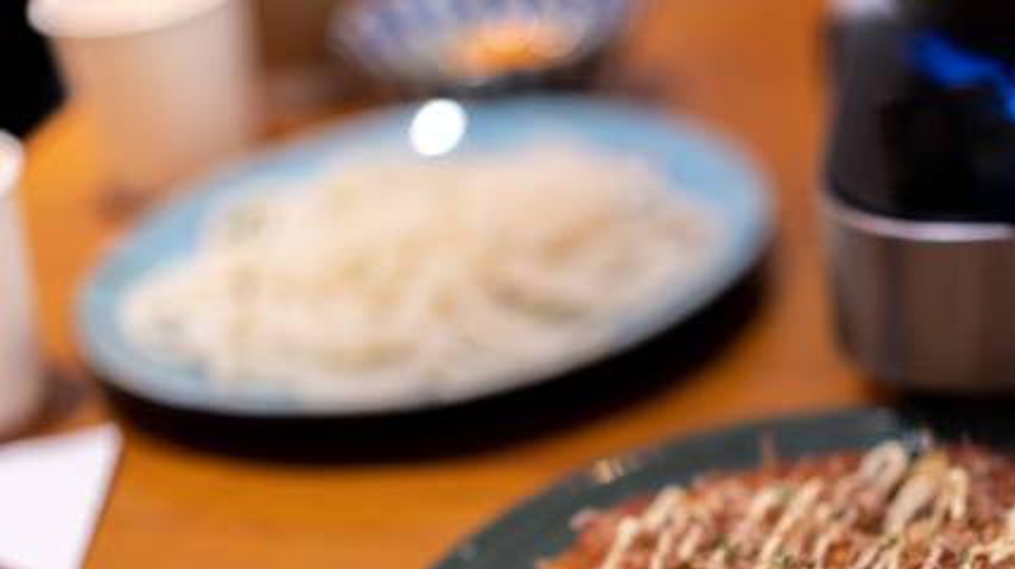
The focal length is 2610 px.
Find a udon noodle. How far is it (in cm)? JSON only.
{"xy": [422, 272], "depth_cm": 93.7}
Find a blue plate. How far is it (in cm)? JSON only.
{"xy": [394, 136], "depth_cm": 106.8}
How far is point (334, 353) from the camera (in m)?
0.900
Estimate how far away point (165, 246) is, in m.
1.000
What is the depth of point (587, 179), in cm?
97.7
